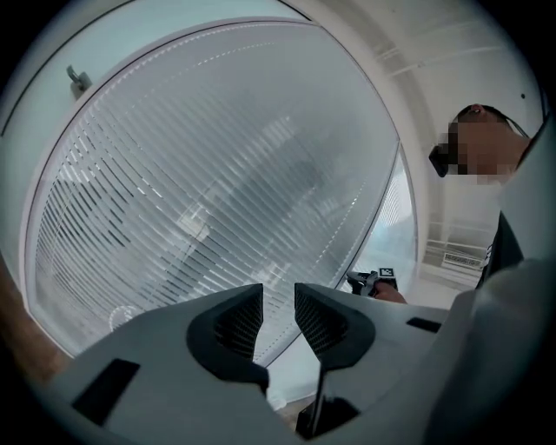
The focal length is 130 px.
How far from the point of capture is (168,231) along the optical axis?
23.0 cm

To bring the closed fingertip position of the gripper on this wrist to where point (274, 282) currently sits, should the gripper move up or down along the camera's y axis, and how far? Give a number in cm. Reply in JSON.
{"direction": "down", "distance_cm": 12.8}

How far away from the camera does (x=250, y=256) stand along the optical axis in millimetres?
322

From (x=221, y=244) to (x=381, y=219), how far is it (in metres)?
0.759

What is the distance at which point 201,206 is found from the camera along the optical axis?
0.255m

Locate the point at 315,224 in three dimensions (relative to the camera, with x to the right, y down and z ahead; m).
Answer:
(0.120, 0.011, 0.401)

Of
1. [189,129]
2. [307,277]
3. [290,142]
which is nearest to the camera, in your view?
[189,129]

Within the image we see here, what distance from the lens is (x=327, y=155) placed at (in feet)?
1.270

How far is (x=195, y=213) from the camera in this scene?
0.824 feet

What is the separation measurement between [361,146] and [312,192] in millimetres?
368

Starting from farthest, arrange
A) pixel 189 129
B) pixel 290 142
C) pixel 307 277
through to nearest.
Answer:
pixel 307 277
pixel 290 142
pixel 189 129

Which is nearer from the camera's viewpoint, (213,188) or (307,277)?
(213,188)

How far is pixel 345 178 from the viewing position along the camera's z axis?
0.437 meters

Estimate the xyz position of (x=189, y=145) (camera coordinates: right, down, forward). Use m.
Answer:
(-0.187, -0.162, 0.227)

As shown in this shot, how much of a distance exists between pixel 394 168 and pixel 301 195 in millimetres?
782

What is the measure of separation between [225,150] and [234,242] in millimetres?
211

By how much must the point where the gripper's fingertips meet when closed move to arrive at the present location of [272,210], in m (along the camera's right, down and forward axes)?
(-0.021, -0.080, 0.220)

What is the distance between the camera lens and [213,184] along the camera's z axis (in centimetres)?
26.0

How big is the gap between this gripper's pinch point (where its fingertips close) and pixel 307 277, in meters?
0.349

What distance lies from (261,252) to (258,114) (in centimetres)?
35.9

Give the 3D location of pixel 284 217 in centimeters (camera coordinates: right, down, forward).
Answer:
(1.9, -0.9, 34.8)

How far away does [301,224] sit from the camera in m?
0.378

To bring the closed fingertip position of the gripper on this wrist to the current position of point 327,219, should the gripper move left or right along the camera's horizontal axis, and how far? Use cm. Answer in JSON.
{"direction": "right", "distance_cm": 16.1}

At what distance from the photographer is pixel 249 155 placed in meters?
0.285

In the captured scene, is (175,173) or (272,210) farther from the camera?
(272,210)

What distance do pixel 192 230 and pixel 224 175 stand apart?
139 millimetres

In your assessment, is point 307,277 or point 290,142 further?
point 307,277
